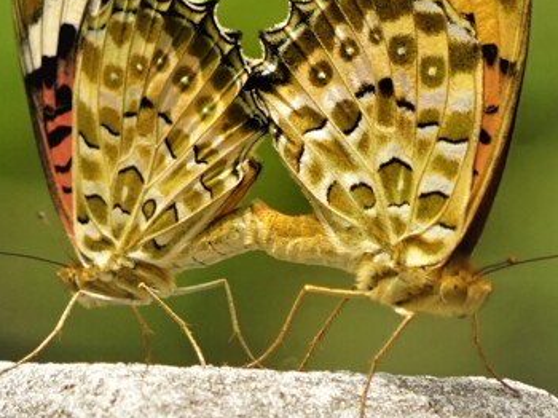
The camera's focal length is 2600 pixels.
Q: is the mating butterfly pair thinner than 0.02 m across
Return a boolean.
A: False
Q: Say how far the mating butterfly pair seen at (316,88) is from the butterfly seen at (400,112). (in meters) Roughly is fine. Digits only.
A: 0.01
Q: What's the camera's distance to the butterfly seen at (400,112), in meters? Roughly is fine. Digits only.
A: 0.25
